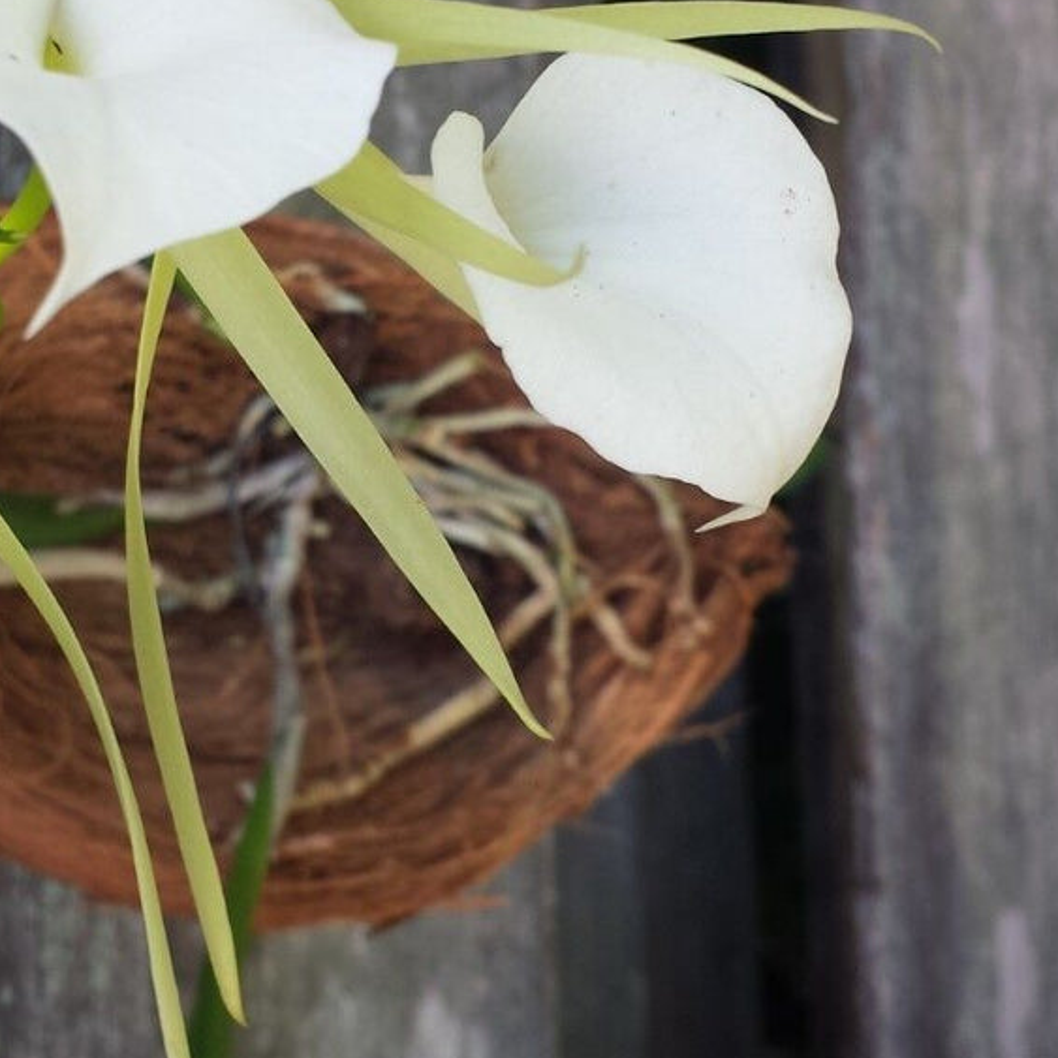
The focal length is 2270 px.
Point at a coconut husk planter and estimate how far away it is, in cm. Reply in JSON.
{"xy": [280, 592], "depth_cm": 46.7}
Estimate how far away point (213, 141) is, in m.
0.194
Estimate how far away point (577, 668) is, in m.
0.496
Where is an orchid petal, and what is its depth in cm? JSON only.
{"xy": [660, 269], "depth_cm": 24.7}
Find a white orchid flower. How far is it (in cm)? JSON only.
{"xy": [85, 53], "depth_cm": 21.6}
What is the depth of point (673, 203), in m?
0.250
